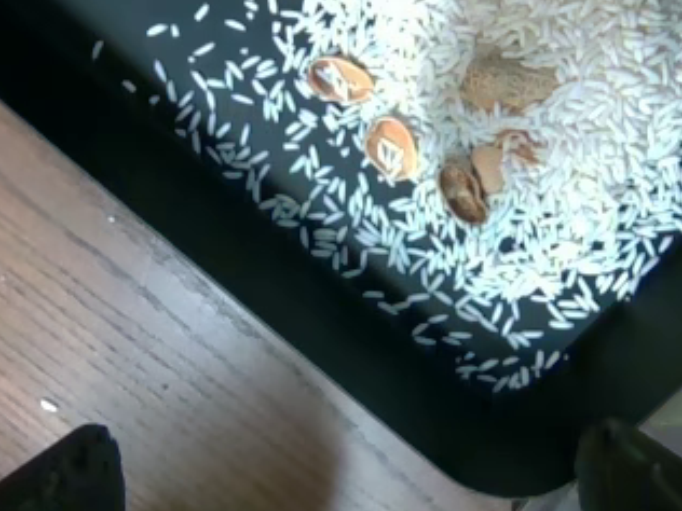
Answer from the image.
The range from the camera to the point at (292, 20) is 0.20 m.
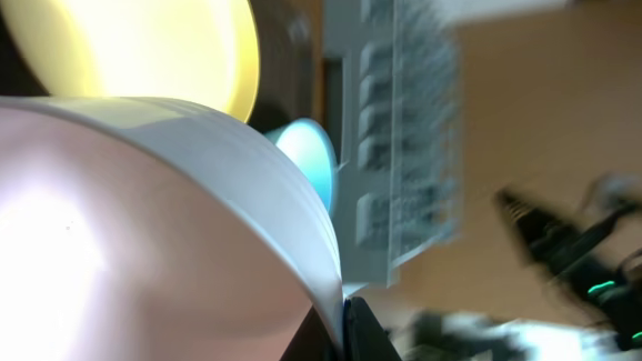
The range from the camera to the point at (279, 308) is 0.13 m.
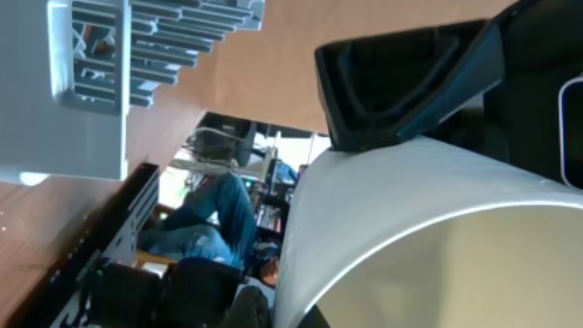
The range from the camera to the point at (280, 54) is 0.90 m.
